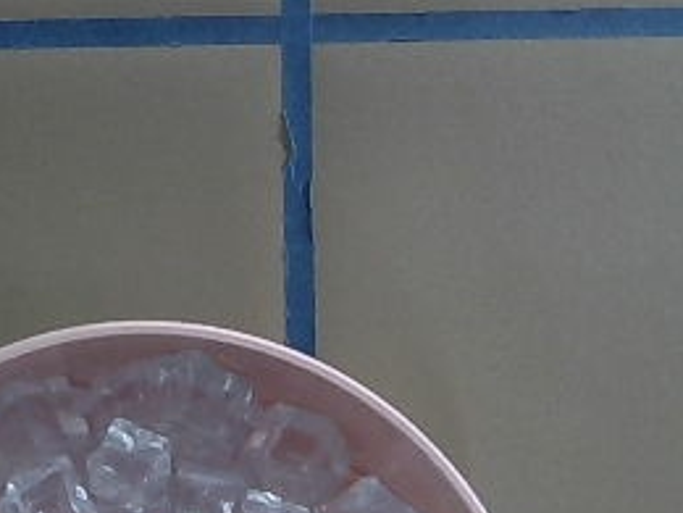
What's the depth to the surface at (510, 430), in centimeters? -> 42.0 cm
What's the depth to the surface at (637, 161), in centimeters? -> 42.7 cm
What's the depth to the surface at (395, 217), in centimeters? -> 41.7 cm
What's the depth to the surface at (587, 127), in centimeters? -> 42.5 cm
